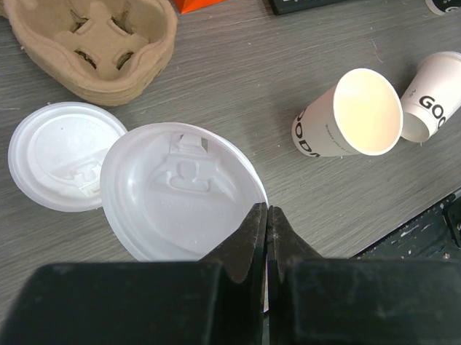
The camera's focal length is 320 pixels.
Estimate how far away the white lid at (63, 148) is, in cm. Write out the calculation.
True size: about 8.9 cm
Edges: (44, 205), (80, 103)
Size in the image = sqrt((80 - 44)^2 + (205 - 103)^2) = 108 px
Depth = focal length * true size / size in the image = 320 * 8.9 / 108 = 26.4 cm
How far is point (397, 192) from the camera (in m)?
0.47
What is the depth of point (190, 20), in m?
0.36
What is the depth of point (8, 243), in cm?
27.0
